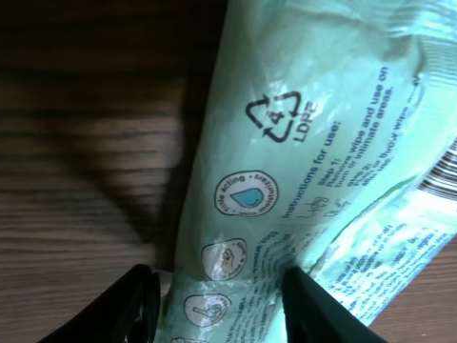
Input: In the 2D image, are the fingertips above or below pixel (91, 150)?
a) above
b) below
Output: b) below
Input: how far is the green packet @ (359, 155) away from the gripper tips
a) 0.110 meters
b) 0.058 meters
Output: b) 0.058 meters
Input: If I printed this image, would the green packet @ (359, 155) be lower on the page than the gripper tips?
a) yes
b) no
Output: b) no
